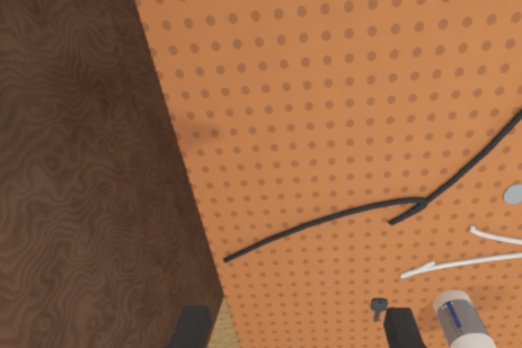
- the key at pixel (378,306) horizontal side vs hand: right
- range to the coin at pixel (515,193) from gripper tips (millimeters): 312
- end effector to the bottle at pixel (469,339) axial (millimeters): 140
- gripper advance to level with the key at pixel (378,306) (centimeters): 21.0
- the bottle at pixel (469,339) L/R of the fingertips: right
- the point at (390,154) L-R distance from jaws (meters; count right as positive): 0.090
